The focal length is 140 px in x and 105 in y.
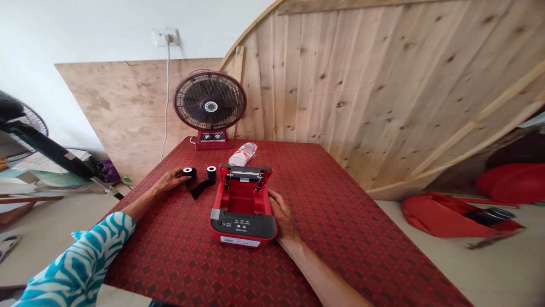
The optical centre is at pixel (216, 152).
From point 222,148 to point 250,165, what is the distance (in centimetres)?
18.6

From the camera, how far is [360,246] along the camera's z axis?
300mm

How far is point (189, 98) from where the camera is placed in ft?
2.100

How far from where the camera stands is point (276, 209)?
303 mm

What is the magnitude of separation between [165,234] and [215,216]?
0.157m

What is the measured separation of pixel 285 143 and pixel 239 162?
1.170 feet

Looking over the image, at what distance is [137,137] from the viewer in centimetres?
104.1

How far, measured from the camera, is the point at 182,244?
0.301 metres

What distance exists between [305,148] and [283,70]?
509 mm

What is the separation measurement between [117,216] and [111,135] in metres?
1.008

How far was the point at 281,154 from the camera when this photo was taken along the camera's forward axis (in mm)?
623

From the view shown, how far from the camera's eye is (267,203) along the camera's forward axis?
0.301 meters

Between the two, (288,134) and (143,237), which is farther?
(288,134)

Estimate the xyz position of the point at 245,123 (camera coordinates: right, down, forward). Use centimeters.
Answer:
(17.8, -23.4, 83.4)

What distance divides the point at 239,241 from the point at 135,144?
1.112 meters

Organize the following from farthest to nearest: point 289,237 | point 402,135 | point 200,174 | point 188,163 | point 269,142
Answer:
point 402,135
point 269,142
point 188,163
point 200,174
point 289,237

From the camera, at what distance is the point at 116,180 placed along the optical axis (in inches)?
54.41

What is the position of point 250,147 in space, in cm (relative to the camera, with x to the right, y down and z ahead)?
(14.2, -2.5, 57.8)

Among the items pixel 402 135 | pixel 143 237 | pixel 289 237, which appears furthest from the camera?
pixel 402 135

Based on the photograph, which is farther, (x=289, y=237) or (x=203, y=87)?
(x=203, y=87)

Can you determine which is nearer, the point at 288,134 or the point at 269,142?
the point at 269,142

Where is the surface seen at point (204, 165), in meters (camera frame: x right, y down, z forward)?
(-0.050, 0.070, 0.557)

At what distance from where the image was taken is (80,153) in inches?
52.22
